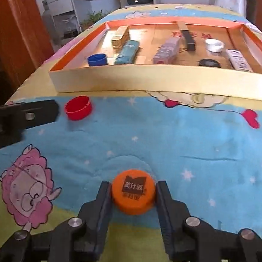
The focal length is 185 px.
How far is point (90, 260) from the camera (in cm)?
6.3
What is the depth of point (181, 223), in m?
0.08
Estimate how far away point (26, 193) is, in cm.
13.9
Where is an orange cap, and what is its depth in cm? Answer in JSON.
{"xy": [133, 195], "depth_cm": 11.2}
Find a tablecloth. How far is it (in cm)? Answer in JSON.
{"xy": [211, 139], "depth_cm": 14.8}
